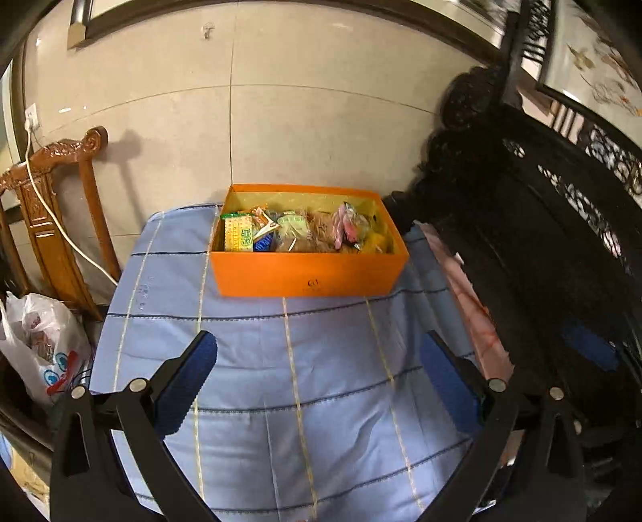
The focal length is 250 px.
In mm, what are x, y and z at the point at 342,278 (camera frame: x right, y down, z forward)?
(42, 24, 415)

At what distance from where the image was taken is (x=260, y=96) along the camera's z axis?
0.41 metres

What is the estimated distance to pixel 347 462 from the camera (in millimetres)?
252

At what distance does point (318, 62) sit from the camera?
368 millimetres

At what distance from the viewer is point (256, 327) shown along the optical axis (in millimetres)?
387

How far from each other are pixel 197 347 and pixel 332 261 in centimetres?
30.6

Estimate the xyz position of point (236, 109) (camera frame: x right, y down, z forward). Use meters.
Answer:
(-0.169, -0.322, 0.419)

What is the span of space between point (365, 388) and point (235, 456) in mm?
216

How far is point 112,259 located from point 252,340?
1.317ft

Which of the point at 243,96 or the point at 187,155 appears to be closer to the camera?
the point at 243,96

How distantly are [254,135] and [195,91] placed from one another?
17.3 cm

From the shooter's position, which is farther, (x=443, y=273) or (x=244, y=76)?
(x=443, y=273)

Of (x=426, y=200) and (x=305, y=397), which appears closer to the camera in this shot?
(x=305, y=397)

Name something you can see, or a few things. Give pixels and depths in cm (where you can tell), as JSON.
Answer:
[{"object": "blue quilted cloth", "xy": [321, 402], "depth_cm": 31.5}, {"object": "orange box", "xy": [309, 277], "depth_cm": 40.2}, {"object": "pink packet", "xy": [345, 225], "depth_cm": 43.9}, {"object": "brown wooden chair", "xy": [56, 257]}, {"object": "white plastic bag", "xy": [44, 345]}]

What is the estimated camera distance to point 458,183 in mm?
525

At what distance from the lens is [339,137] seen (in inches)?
19.73

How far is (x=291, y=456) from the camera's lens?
9.97 inches

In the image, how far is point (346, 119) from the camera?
47.0 centimetres
